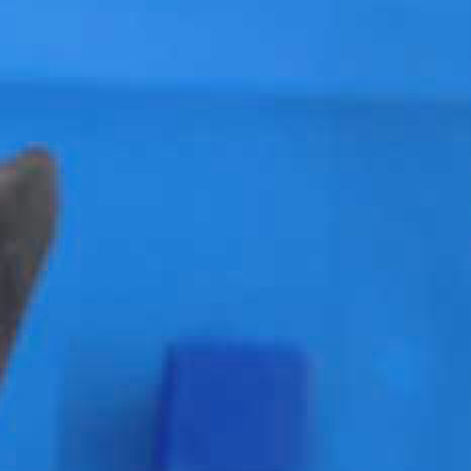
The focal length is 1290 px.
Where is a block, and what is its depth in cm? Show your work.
Pixel: (231, 403)
Opposite edges: (161, 422), (306, 431)
Apparent size = √((306 - 161)² + (431 - 422)²) = 145 px
Real size ≈ 3.5 cm
Depth = focal length · real size / apparent size = 1290 · 3.5 / 145 = 31.1 cm
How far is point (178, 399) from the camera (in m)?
0.308
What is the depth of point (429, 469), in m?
0.351
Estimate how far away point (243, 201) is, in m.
0.384
